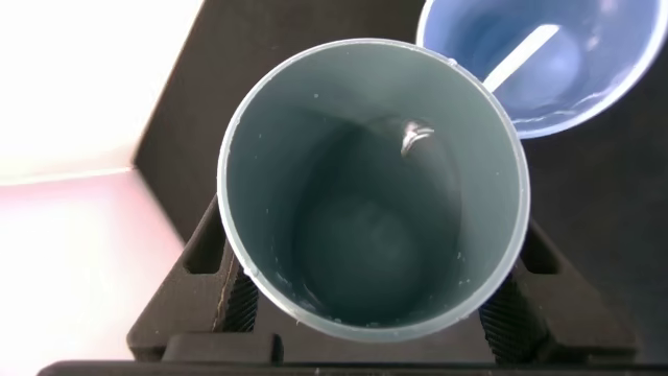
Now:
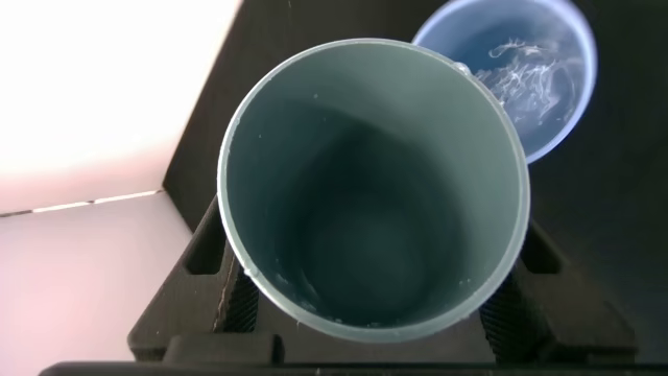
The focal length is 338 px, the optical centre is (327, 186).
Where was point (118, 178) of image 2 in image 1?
[87, 151]
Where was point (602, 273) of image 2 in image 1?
[628, 255]
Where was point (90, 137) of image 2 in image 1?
[51, 103]
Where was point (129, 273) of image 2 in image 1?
[100, 256]
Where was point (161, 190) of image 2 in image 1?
[133, 168]
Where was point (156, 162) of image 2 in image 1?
[129, 135]
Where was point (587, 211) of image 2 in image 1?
[615, 188]
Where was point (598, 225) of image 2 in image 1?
[627, 203]
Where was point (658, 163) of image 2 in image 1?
out of view
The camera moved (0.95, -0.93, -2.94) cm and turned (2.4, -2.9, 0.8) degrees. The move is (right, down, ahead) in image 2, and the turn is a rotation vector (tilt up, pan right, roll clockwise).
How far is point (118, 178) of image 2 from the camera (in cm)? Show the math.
Same point in image 1: (87, 151)
Lens distortion: small
Corrected for the turn = (87, 151) rotated by (-2.4, 2.9, -0.8) degrees = (112, 169)
Shift in y = 169 - 178 = -9 px, too small to triangulate
Estimated depth ≈ 46.0 cm
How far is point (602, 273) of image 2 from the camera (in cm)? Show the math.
Same point in image 1: (628, 255)
Lens distortion: small
Corrected for the turn = (628, 255) rotated by (-2.4, 2.9, -0.8) degrees = (664, 269)
Shift in x = 664 - 602 = 62 px
Pixels from centre = 664 - 327 = 337 px
Depth = (focal length · move right - pixels from centre · move ahead) / shift = (338 · 0.95 - 337 · (-2.94)) / 62 = (321.1 - (-990.78)) / 62 = 1311.88 / 62 = 21.2 cm
